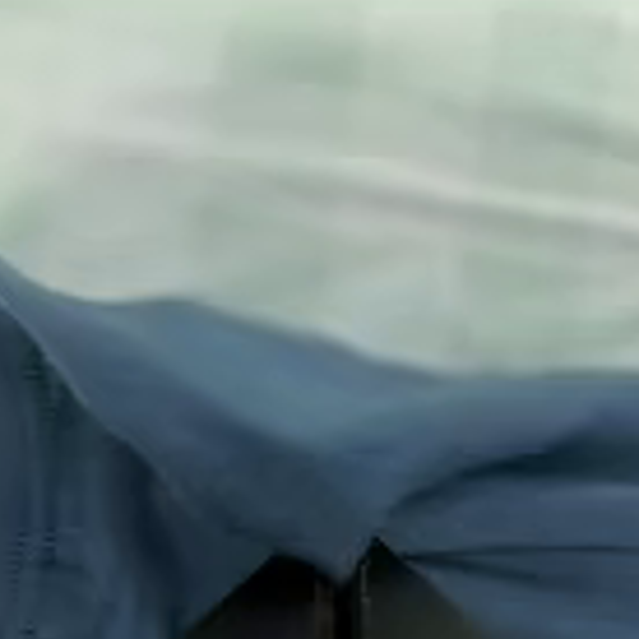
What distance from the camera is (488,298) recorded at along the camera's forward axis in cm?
32.3

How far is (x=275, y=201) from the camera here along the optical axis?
0.307 metres

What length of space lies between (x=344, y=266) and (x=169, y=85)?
0.221 ft

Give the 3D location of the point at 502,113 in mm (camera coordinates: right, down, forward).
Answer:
(53, -60, 325)

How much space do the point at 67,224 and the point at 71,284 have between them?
1.6 cm

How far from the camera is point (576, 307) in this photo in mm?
330

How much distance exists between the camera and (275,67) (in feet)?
1.009

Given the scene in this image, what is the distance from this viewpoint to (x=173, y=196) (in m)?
0.300

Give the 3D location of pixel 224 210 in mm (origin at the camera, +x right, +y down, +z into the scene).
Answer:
(-25, -29, 304)

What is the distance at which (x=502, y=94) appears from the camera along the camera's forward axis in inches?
12.81

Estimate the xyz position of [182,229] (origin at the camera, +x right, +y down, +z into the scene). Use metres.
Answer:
(-0.036, -0.024, 0.301)

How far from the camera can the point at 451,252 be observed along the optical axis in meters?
0.320

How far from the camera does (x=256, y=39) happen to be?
30.6 centimetres

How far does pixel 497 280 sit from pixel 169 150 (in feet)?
0.329

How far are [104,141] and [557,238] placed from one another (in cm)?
13.2

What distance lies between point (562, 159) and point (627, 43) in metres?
0.041

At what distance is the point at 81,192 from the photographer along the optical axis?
0.294 meters

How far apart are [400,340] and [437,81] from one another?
74mm
